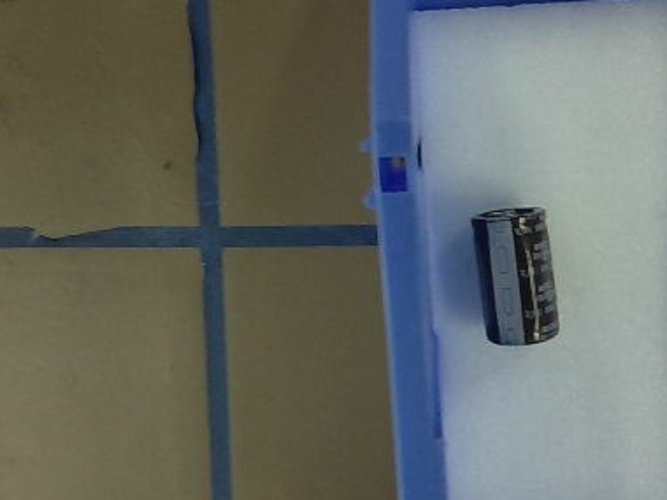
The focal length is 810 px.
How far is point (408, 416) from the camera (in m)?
0.250
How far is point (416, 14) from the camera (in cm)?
34.9
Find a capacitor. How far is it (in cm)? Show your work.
Location: (511, 235)
Edge pixels: (507, 209), (525, 345)
Span in pixels = sqrt((525 - 507)**2 + (345 - 209)**2) = 137 px
True span ~ 5.8 cm
Depth = focal length * true span / span in pixels = 810 * 5.8 / 137 = 34.3 cm
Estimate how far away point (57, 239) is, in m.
0.377
